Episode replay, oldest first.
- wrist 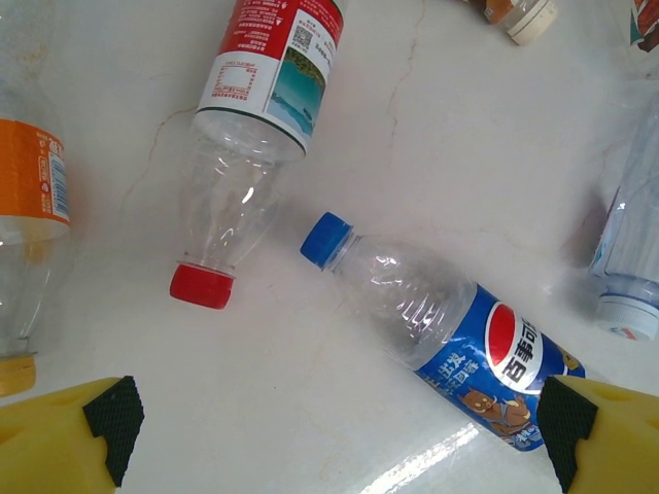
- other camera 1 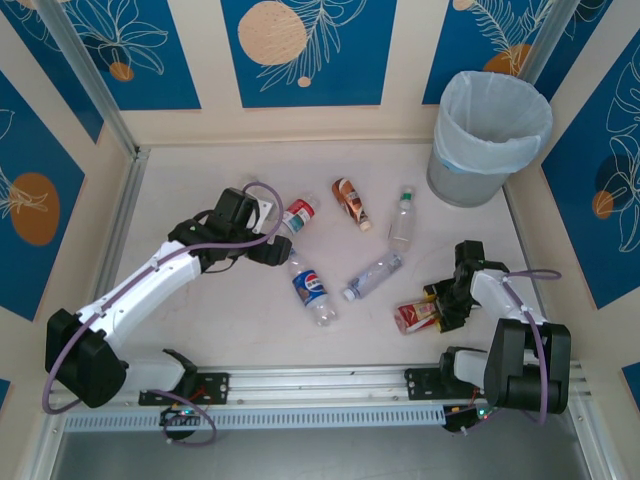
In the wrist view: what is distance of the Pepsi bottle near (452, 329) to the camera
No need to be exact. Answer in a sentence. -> The camera's distance to the Pepsi bottle near (452, 329) comes out to 21cm.
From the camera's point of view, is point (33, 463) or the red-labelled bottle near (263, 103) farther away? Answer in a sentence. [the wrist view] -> Of the red-labelled bottle near (263, 103) and point (33, 463), the one sitting further away is the red-labelled bottle near (263, 103).
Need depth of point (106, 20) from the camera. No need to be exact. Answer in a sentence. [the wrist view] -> Point (106, 20) sits 27cm from the camera.
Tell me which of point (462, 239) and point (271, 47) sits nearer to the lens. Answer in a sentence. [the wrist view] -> Measured from the camera, the closer of point (462, 239) and point (271, 47) is point (271, 47).
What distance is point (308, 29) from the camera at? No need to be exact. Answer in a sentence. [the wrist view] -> Point (308, 29) is at a depth of 23cm.
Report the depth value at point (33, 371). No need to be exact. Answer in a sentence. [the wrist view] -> The photo places point (33, 371) at a depth of 21cm.
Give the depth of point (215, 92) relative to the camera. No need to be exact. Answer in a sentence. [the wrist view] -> In camera coordinates, point (215, 92) has a depth of 22cm.
